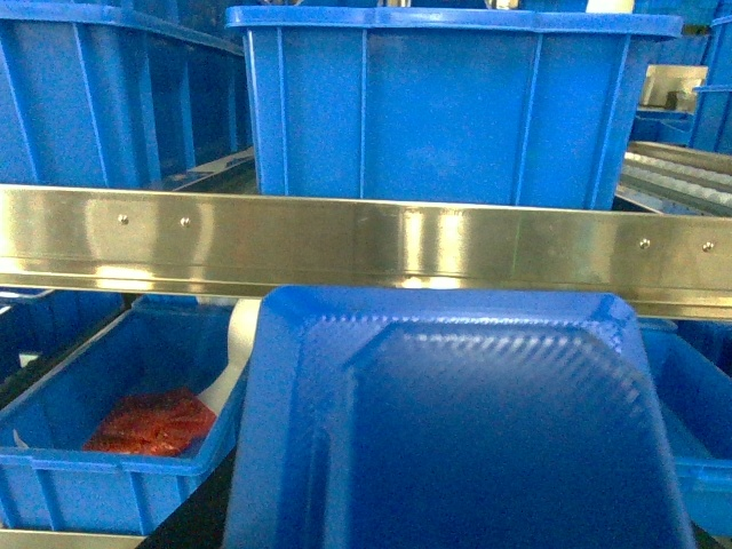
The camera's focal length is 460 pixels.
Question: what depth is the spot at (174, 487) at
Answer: 0.642 meters

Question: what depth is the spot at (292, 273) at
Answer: 0.408 meters

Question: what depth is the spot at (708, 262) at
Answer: 0.405 meters

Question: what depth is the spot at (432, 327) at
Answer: 0.078 meters

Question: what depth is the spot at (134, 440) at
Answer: 0.851 meters

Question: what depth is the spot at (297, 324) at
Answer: 0.081 meters

